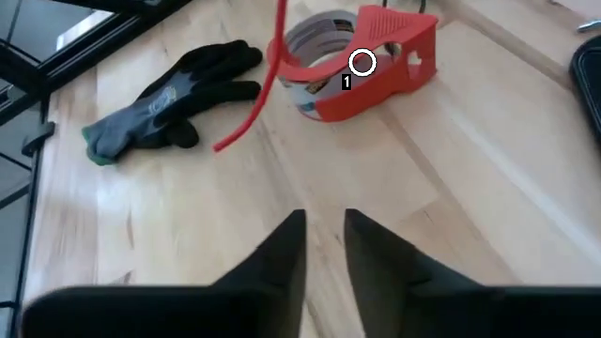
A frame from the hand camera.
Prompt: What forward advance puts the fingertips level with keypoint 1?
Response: 148 millimeters.

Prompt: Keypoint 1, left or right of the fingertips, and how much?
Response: 38 millimeters to the right.

